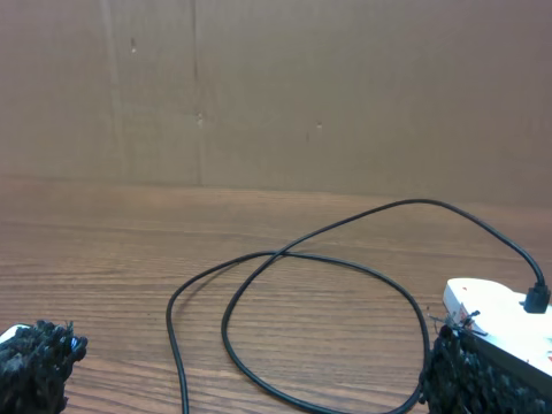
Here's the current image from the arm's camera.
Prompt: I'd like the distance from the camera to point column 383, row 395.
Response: 0.294 m.

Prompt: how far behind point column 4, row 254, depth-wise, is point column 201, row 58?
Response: 0.125 m.

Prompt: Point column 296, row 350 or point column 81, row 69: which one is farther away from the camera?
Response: Point column 81, row 69.

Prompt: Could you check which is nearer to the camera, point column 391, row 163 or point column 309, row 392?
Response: Point column 309, row 392.

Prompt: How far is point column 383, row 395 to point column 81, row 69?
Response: 0.617 m.

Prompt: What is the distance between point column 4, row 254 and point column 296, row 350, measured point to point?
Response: 0.377 m.

